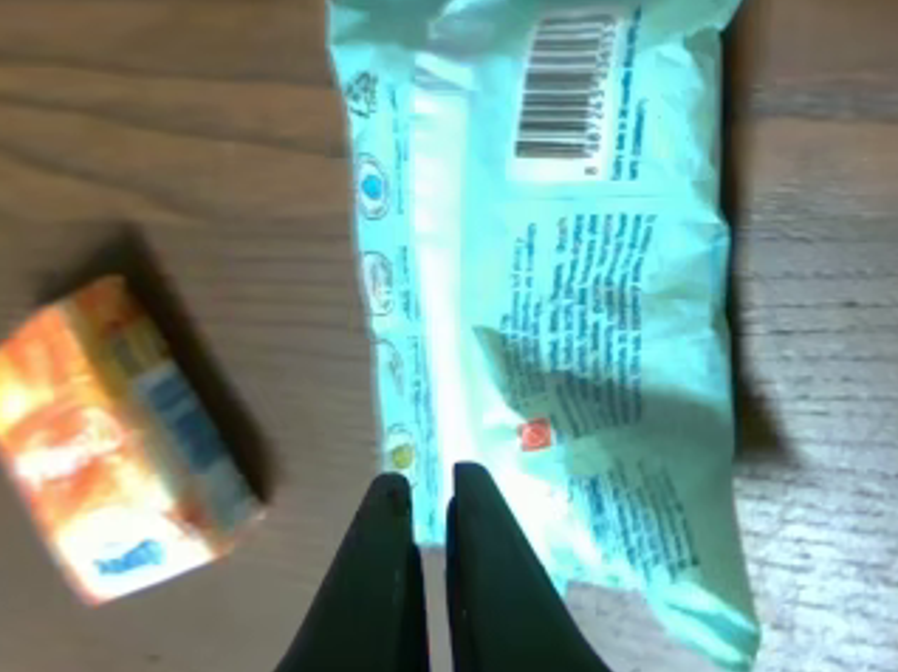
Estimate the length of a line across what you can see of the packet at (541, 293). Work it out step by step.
True span ≈ 7.0 cm
Edges: (362, 293), (724, 293)
Span in pixels = 724 - 362 = 362 px
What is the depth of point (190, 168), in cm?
22.3
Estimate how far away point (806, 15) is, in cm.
15.2
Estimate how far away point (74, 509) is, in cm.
23.3
